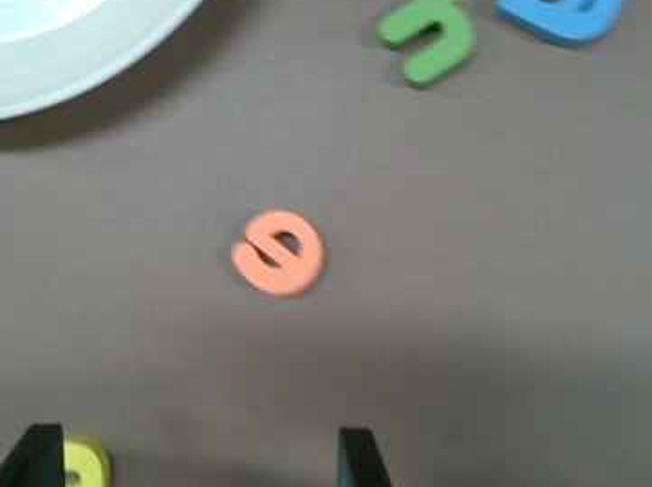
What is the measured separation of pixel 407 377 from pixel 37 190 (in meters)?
0.134

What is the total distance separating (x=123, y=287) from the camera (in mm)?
223

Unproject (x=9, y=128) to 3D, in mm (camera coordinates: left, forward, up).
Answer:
(104, 219, 38)

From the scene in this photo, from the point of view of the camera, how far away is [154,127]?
0.724ft

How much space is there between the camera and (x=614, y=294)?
0.228m

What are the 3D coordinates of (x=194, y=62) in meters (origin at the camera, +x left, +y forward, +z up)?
(0.043, 0.220, 0.059)

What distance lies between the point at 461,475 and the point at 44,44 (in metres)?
0.189

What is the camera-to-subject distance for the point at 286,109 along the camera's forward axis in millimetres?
222

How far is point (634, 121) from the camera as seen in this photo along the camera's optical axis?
0.741ft

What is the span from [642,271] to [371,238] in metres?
0.084

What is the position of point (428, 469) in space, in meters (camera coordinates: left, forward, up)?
(-0.032, 0.229, -0.071)

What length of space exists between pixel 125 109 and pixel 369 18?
0.274ft

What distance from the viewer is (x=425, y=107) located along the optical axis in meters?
0.223

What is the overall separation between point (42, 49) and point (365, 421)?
0.156 metres

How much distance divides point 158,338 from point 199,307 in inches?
0.67

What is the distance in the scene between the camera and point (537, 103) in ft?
0.736

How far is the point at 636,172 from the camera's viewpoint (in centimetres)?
22.6

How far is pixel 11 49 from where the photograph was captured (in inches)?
8.26
